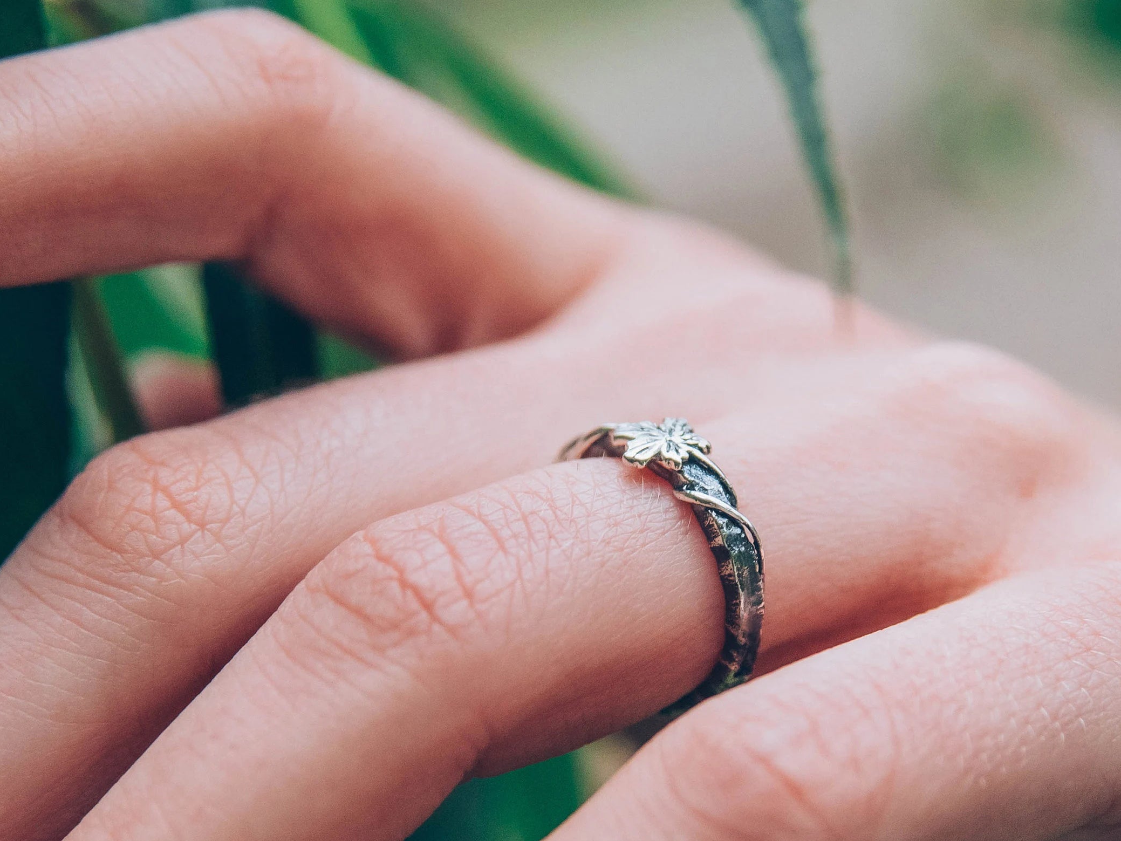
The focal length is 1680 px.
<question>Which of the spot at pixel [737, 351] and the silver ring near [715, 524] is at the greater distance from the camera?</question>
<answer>the spot at pixel [737, 351]</answer>
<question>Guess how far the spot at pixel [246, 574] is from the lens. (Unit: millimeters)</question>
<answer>106 millimeters</answer>
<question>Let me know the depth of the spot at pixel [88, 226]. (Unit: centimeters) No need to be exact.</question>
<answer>11 centimeters</answer>
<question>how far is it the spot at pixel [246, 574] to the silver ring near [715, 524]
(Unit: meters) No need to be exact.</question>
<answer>0.03 meters</answer>
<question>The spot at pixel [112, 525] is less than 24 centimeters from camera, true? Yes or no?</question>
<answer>yes</answer>
